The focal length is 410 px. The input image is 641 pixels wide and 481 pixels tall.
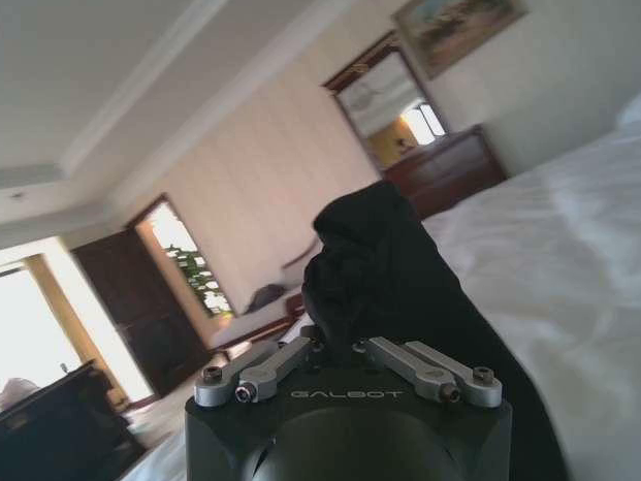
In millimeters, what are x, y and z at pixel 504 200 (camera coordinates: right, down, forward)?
(501, -109, 1109)

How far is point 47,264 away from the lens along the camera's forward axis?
15.650ft

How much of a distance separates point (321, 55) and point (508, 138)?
69.16 inches

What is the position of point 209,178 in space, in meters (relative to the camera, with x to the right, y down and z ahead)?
(-1.232, -0.692, 4.462)

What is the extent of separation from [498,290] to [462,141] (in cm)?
259.1

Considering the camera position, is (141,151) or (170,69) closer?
(170,69)

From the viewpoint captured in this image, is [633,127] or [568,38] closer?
[633,127]

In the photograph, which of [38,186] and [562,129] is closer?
[562,129]

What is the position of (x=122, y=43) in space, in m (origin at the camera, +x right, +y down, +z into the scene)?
(-1.370, -1.362, 2.757)

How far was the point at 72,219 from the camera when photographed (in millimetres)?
4801

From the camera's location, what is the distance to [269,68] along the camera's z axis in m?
3.837

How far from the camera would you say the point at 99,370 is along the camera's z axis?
307.1 cm

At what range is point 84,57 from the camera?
267.2cm

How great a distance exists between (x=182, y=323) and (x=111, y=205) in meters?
1.773

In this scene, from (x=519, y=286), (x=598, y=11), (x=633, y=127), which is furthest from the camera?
(x=598, y=11)

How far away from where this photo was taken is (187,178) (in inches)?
180.68

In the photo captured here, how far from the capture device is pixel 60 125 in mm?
3249

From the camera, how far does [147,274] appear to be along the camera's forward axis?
5158mm

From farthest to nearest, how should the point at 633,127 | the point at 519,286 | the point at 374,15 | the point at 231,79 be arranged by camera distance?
1. the point at 231,79
2. the point at 374,15
3. the point at 633,127
4. the point at 519,286

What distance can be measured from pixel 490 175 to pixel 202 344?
13.187 feet

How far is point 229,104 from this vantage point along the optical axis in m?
4.108

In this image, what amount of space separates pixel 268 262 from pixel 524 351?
409.4 cm

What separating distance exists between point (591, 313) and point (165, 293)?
5.339 m
